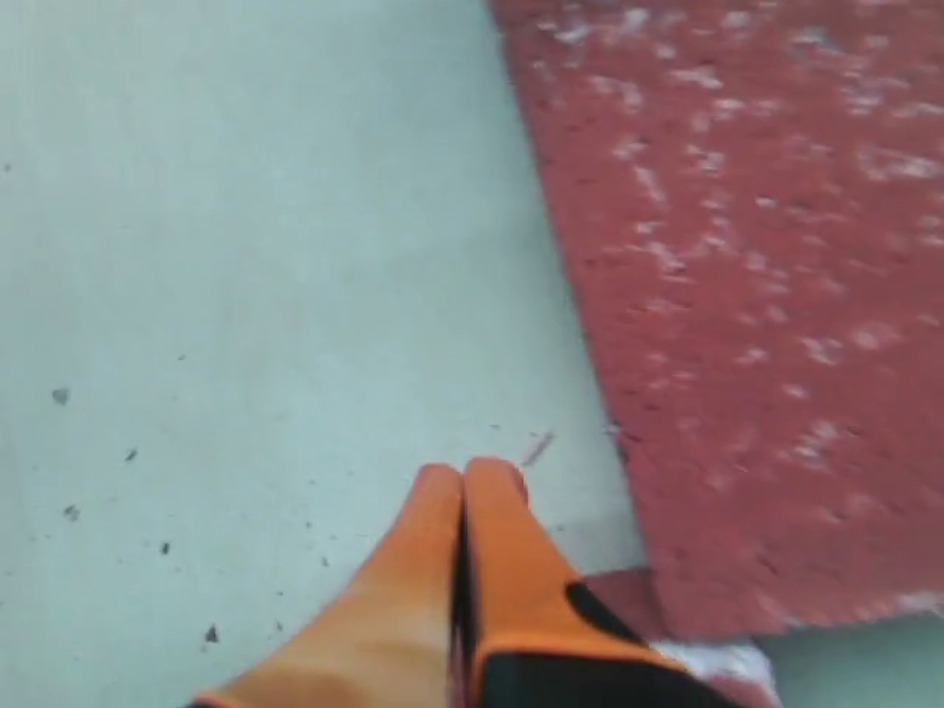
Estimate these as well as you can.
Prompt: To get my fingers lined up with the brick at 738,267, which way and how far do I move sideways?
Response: right by 2.2 in

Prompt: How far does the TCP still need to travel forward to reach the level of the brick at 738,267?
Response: 1.6 in

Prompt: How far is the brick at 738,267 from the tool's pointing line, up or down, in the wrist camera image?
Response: up by 1.2 in

